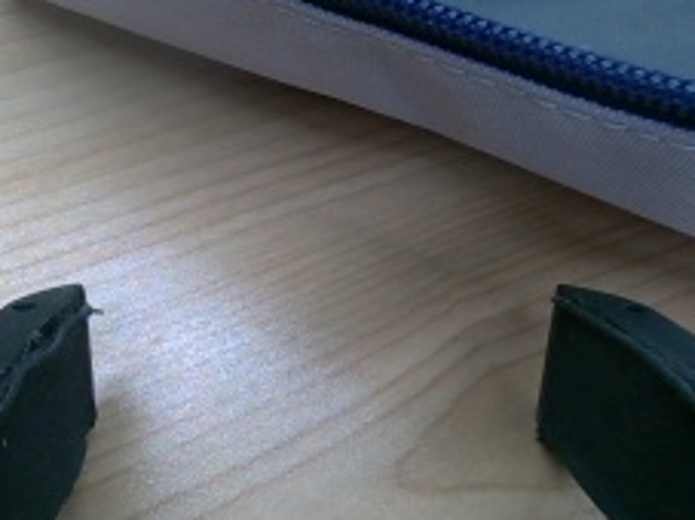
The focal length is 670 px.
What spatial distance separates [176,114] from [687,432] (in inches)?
4.20

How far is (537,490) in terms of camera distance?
0.106m

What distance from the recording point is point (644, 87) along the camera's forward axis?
93 millimetres

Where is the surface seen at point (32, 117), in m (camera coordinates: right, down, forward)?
(-0.066, -0.030, 0.132)

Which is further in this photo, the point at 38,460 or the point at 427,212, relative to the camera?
the point at 427,212

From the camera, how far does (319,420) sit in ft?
0.351

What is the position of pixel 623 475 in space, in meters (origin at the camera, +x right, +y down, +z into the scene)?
(0.031, 0.025, 0.080)

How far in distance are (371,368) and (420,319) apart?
1.3 centimetres

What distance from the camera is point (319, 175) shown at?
0.132 metres

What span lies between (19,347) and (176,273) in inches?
1.92

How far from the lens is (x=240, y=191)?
0.420ft

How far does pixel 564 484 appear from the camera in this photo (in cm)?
10.7

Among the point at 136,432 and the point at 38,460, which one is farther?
the point at 136,432

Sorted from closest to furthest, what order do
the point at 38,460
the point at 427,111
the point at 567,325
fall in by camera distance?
the point at 38,460, the point at 567,325, the point at 427,111

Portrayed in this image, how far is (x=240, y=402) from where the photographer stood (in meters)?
0.107

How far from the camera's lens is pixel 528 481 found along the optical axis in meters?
0.106

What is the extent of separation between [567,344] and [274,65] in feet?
0.226

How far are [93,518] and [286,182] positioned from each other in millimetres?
70

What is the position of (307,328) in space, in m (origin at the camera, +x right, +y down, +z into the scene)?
(-0.007, 0.012, 0.115)

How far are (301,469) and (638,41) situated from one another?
0.117m

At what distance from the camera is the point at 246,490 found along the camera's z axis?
0.100 meters

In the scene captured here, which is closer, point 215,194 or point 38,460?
point 38,460

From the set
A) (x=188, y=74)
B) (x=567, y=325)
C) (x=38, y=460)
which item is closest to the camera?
(x=38, y=460)
